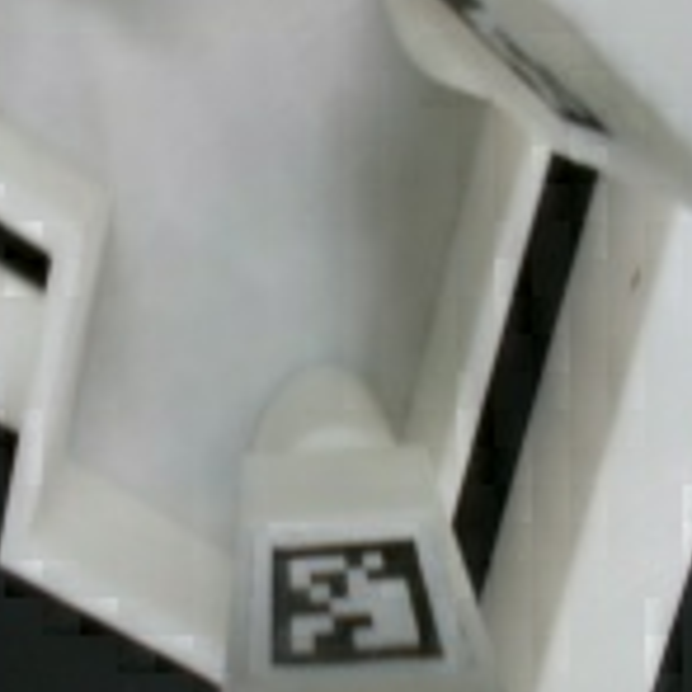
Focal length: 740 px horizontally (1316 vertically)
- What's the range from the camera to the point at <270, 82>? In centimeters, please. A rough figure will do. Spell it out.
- Fourteen centimetres.
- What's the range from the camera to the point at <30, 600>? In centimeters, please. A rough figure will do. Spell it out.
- Fifteen centimetres.
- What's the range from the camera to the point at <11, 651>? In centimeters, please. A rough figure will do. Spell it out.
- Fifteen centimetres.
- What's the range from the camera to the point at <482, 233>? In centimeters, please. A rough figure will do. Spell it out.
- Thirteen centimetres.
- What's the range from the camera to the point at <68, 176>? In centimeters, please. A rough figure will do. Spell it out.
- Thirteen centimetres.
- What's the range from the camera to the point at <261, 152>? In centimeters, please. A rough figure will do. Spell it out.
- Fourteen centimetres.
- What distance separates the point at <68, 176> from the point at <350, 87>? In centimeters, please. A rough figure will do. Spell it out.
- Five centimetres.
